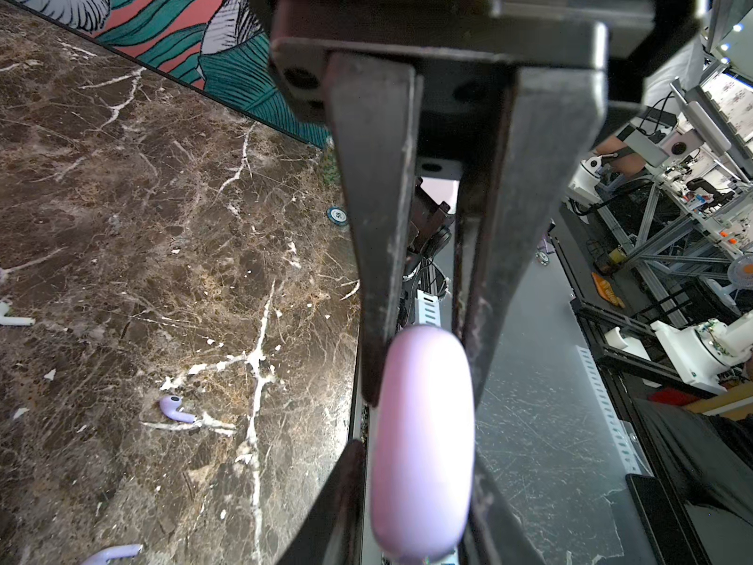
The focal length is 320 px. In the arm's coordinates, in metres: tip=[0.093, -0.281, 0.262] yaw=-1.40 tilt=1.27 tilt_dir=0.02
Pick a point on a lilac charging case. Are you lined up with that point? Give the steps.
Lilac charging case: at (422, 465)
Where the gripper would land if lowered vertically: (402, 456)
Offset right in the image ≈ -0.012 m, ignoring height (the point only appears right of the landing spot because of the viewpoint)
Offset up in the image ≈ -0.012 m
Image right, in the arm's axes = (cos(yaw), sin(yaw)) = (cos(-1.40), sin(-1.40)) = (0.170, -0.985)
Image up, in the arm's axes = (-sin(yaw), cos(yaw)) = (0.985, 0.170)
Move = offset right × image right + offset up × image up = -0.012 × (0.170, -0.985) + (-0.012) × (0.985, 0.170) = (-0.014, 0.010) m
New position = tip + move = (0.093, -0.281) + (-0.014, 0.010) = (0.079, -0.271) m
Distance to move = √((-0.014)² + 0.010²) = 0.017 m
Lined up (within 0.02 m)? 0.017 < 0.02, so yes
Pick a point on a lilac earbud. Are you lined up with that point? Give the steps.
Lilac earbud: at (170, 411)
Where the gripper would land if lowered vertically: (402, 456)
Offset right in the image ≈ -0.104 m
Offset up in the image ≈ 0.085 m
Image right, in the arm's axes = (cos(yaw), sin(yaw)) = (cos(-1.40), sin(-1.40)) = (0.170, -0.985)
Image up, in the arm's axes = (-sin(yaw), cos(yaw)) = (0.985, 0.170)
Move = offset right × image right + offset up × image up = -0.104 × (0.170, -0.985) + 0.085 × (0.985, 0.170) = (0.066, 0.117) m
New position = tip + move = (0.093, -0.281) + (0.066, 0.117) = (0.159, -0.164) m
Distance to move = √(0.066² + 0.117²) = 0.134 m
Lined up (within 0.02 m)? 0.134 ≥ 0.02, so no
